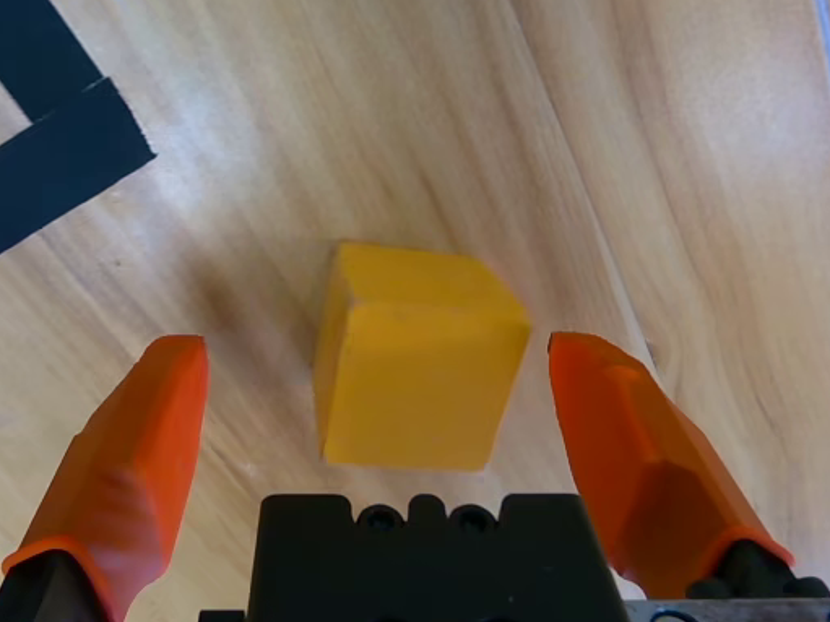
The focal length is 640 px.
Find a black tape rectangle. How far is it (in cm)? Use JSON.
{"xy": [73, 153], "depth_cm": 14.6}
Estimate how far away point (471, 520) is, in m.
0.08
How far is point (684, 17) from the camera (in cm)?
14.8
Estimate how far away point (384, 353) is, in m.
0.13
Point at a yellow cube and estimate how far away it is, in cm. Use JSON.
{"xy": [424, 332], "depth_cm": 12.7}
